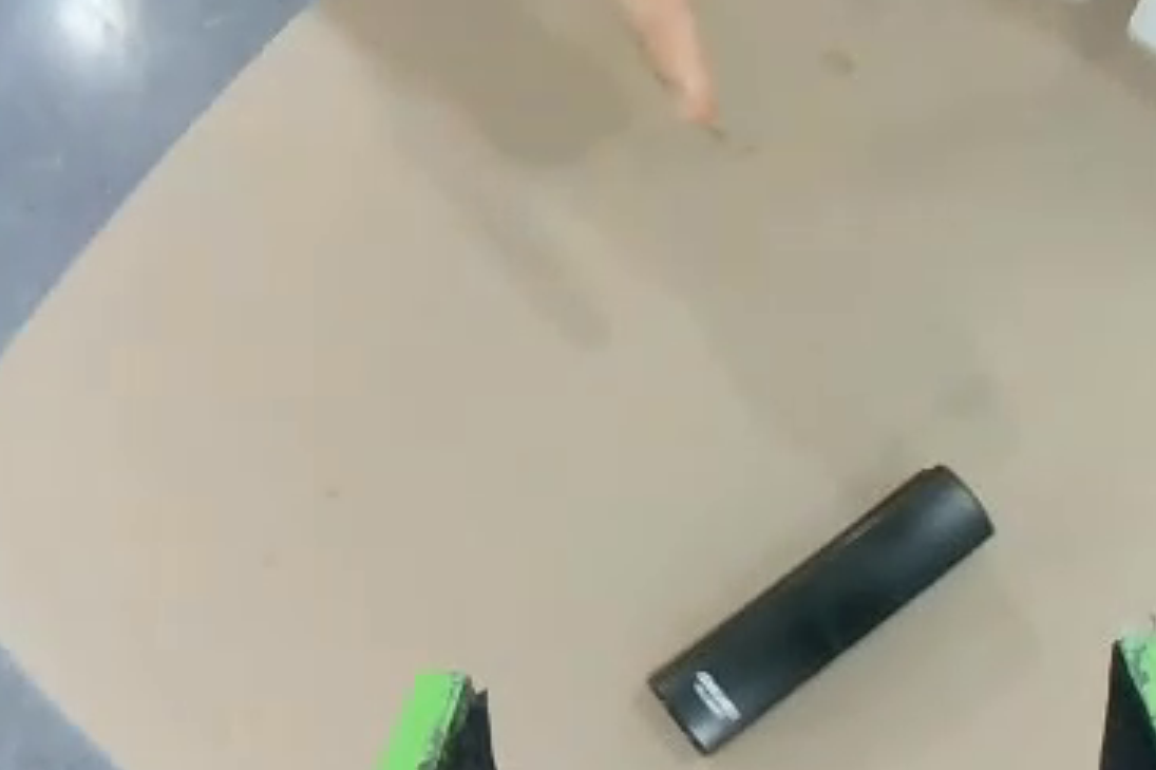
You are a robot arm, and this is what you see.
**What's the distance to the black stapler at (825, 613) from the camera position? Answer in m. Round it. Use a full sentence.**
The black stapler at (825, 613) is at a depth of 0.33 m.

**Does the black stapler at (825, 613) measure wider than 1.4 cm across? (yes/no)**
Yes

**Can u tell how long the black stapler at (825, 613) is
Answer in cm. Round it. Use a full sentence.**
Judging from the image, the black stapler at (825, 613) is about 11 cm long.

